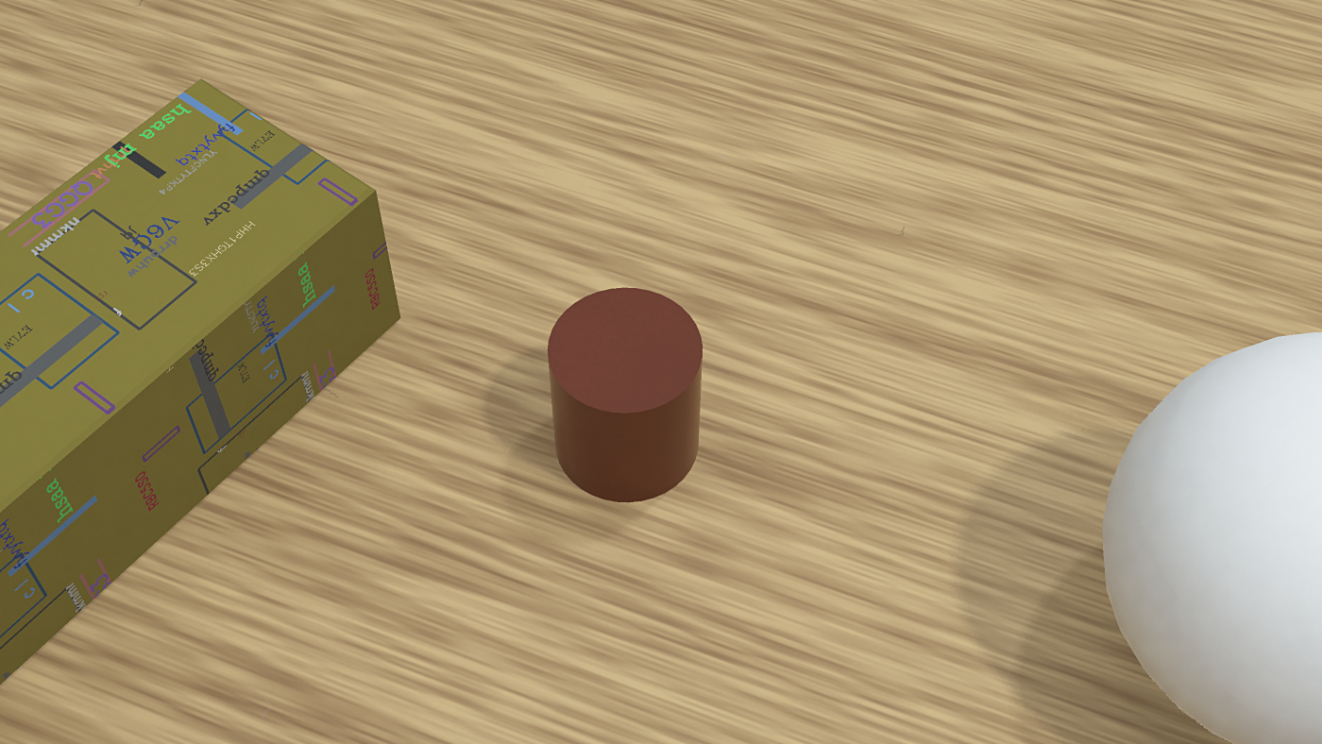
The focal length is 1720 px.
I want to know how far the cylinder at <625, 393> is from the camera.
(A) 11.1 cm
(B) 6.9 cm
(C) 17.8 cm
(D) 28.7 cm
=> D
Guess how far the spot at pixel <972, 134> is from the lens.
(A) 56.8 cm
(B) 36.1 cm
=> B
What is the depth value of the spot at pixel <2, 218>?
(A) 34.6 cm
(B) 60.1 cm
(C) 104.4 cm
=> A
